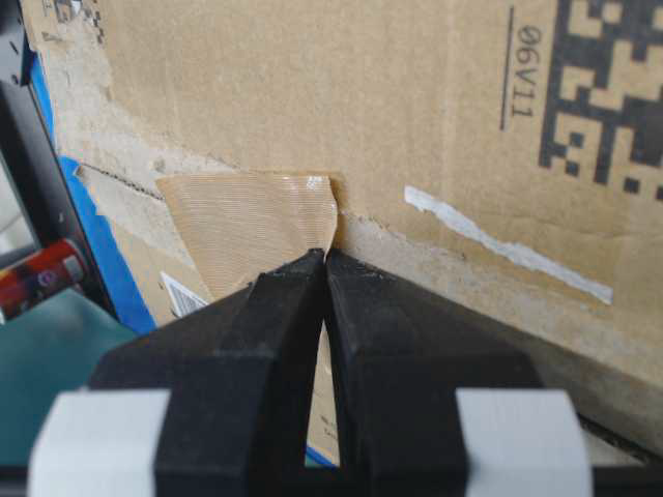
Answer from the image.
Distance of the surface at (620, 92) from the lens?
8.5 cm
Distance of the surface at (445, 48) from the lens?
10.0 cm
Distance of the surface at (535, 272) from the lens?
11.0 cm
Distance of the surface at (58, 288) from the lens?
68.3 cm
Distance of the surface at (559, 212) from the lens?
10.1 cm
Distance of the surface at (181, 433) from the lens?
6.4 cm
